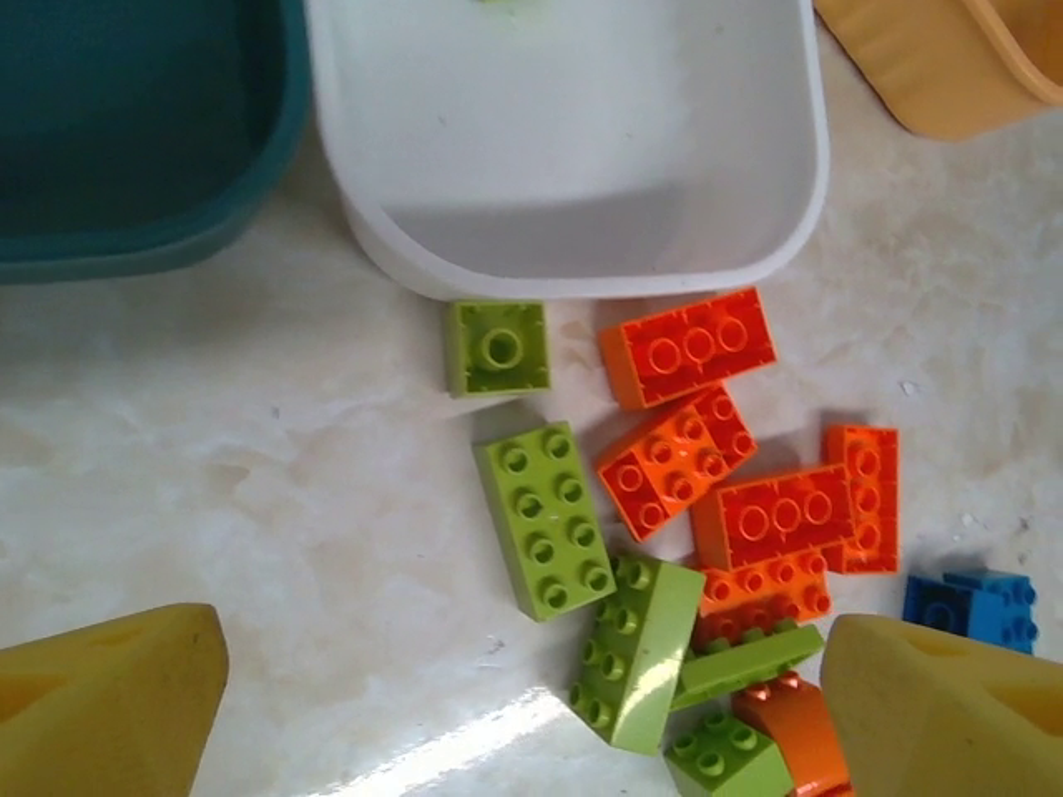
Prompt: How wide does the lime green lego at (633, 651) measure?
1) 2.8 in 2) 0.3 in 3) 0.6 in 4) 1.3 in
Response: 4) 1.3 in

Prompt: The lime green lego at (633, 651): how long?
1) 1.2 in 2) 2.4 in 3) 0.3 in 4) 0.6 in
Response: 2) 2.4 in

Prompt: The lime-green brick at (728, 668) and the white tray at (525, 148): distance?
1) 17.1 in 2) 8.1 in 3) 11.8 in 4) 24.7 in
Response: 2) 8.1 in

